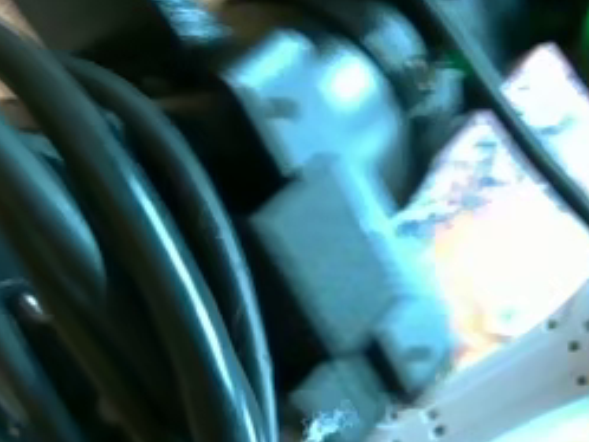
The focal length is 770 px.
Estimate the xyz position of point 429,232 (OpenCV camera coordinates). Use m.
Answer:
(0.195, 0.017, 1.120)

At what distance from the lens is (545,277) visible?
1.197 meters

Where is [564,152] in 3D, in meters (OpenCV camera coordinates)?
(0.367, -0.094, 1.048)

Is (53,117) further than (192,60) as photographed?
No

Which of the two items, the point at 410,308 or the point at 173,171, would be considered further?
the point at 410,308

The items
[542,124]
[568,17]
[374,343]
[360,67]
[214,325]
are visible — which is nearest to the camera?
[214,325]

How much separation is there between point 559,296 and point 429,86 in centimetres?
114.8

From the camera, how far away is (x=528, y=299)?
121.9 cm

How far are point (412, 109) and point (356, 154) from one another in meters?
0.020

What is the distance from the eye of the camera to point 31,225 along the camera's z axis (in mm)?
77

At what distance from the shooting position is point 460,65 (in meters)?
0.160

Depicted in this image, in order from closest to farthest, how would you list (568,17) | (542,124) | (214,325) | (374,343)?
(214,325) < (374,343) < (568,17) < (542,124)

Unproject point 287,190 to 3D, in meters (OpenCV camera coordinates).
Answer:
(-0.001, -0.004, 0.110)

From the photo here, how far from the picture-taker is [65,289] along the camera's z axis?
7.7 centimetres

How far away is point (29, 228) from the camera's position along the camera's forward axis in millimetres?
77

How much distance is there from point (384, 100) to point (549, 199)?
1.019 meters

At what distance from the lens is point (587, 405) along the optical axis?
39.9 cm

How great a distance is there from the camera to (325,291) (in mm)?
111

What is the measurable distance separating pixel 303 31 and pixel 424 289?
0.181ft

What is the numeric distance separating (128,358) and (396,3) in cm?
10.2

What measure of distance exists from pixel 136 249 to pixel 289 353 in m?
0.050

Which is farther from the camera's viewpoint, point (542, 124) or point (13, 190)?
point (542, 124)

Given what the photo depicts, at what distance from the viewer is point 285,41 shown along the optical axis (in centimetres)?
13.5
